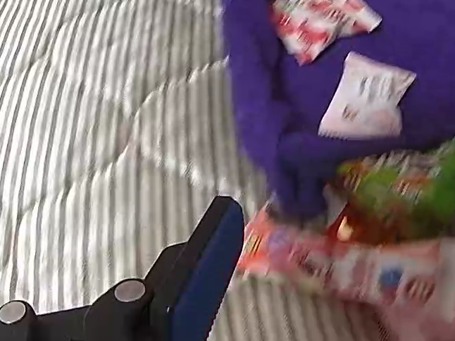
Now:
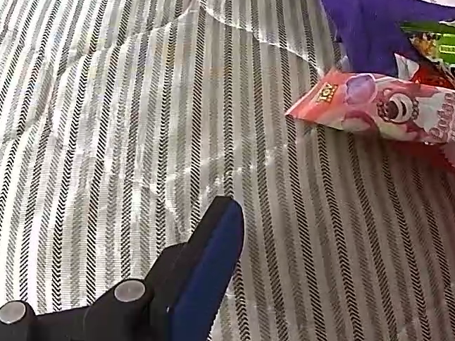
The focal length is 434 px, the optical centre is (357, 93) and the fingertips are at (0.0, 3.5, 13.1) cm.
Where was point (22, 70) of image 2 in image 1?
out of view
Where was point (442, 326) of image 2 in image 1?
out of view
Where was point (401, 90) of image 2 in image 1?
[318, 247]
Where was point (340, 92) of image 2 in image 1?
[263, 245]
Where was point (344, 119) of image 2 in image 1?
[268, 272]
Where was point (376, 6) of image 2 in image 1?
[294, 153]
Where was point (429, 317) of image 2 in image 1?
out of view
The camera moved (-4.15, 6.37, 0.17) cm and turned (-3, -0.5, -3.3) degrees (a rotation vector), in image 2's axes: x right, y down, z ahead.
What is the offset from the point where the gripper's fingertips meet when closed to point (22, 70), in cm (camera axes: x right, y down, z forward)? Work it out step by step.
Match in image 1: out of view, so can't triangulate
Estimated depth ≈ 18.2 cm
Right of the camera ≈ -18.1 cm
Down from the camera ≈ -1.3 cm
From the fingertips = (right, down, depth) - fingertips = (-18.1, -1.3, 18.2) - (0.0, 3.5, 13.1) = (-18.1, -4.8, 5.1) cm
Is that point where the fingertips would close? no
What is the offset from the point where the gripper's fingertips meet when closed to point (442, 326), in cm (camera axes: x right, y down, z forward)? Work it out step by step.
Match in image 1: out of view, so can't triangulate
Estimated depth ≈ 17.8 cm
Right of the camera ≈ 3.9 cm
Down from the camera ≈ 10.8 cm
From the fingertips = (right, down, depth) - fingertips = (3.9, 10.8, 17.8) - (0.0, 3.5, 13.1) = (3.9, 7.3, 4.7) cm
Is that point where the fingertips would close? no
